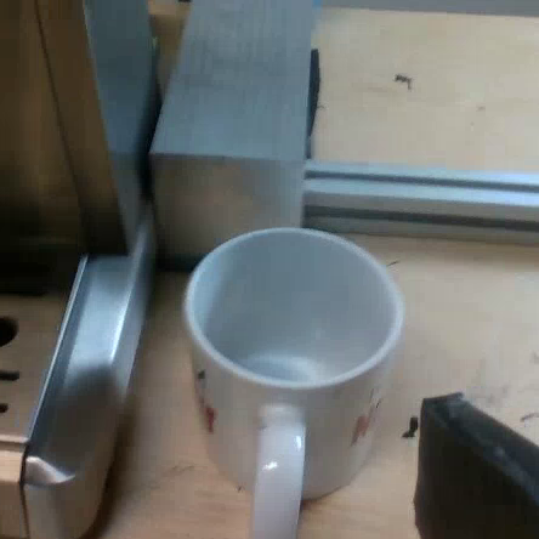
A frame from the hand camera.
the mug at (294, 312) tip-to-tip length (m) = 0.115
more distant of the mug at (294, 312) / the handle at (284, 431) = mug
the mug at (294, 312)_width (m) = 0.074
